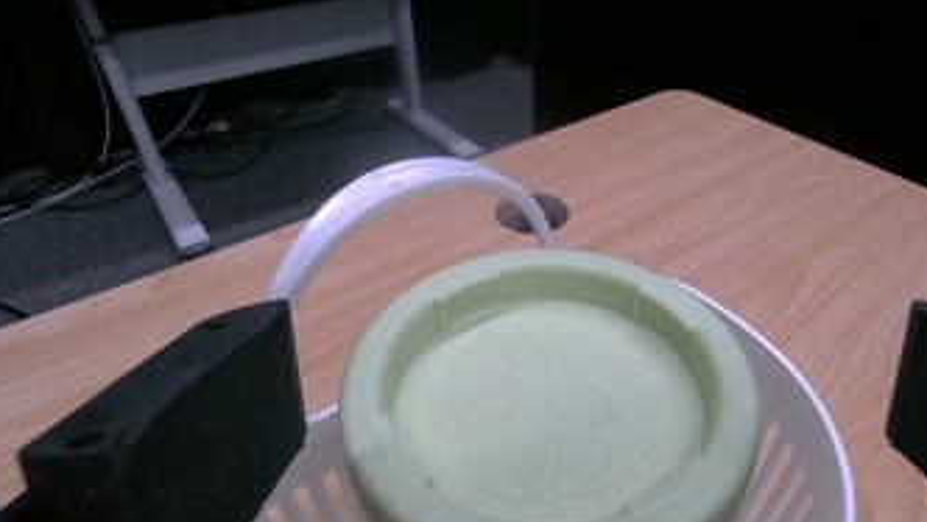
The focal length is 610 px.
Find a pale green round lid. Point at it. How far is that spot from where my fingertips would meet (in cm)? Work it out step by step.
Where the fingertips would meet: pixel (585, 328), depth ≈ 11.4 cm
Pale green round lid: pixel (551, 403), depth ≈ 12.0 cm
Forward = object depth − fingertip depth = 12.0 − 11.4 = 0.6 cm
Right of the fingertips ≈ -0.6 cm
Down from the fingertips ≈ 1.5 cm
Distance = √(forward² + right² + down²) = √(0.6² + (-0.6)² + 1.5²) = 1.7 cm
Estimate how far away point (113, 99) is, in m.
1.616
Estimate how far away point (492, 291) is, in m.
0.139
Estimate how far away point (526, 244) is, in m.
0.385
